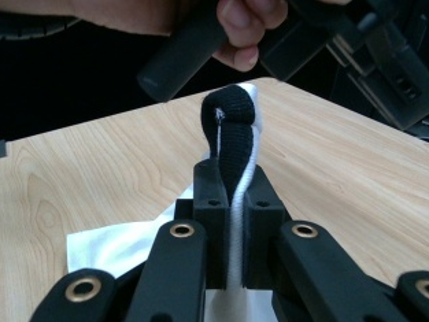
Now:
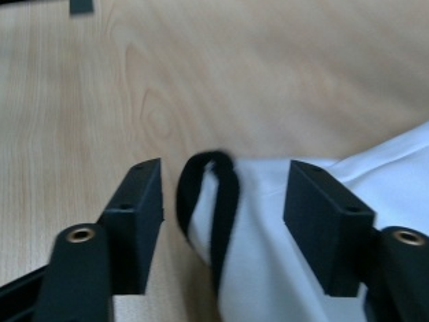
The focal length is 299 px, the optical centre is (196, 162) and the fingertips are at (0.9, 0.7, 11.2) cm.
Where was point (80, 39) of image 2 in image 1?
out of view
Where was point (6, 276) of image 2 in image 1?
out of view
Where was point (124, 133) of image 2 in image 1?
[23, 229]
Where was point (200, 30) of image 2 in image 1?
[80, 156]
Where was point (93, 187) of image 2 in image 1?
[2, 264]
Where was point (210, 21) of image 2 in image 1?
[87, 149]
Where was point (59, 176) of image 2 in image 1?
out of view
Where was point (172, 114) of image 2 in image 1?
[56, 212]
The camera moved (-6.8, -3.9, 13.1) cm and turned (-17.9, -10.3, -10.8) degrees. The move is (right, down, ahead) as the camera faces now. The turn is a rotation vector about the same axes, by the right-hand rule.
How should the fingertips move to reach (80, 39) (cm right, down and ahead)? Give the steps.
In image 1: out of view, so can't triangulate
Estimated depth ≈ 23.9 cm
Right of the camera ≈ -9.4 cm
Down from the camera ≈ -10.0 cm
From the fingertips = (right, down, depth) - fingertips = (-9.4, -10.0, 23.9) - (0.9, 0.7, 11.2) = (-10.3, -10.7, 12.7) cm
Is that point where the fingertips would close? no
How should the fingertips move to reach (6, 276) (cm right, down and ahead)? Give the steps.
In image 1: out of view, so can't triangulate
Estimated depth ≈ 12.9 cm
Right of the camera = (x - centre x) × depth / focal length = (6 - 196) × 12.9 / 299 = -8.2 cm
Down from the camera = (y - centre y) × depth / focal length = (276 - 162) × 12.9 / 299 = 4.9 cm
From the fingertips = (right, down, depth) - fingertips = (-8.2, 4.9, 12.9) - (0.9, 0.7, 11.2) = (-9.1, 4.2, 1.7) cm
Is that point where the fingertips would close? no
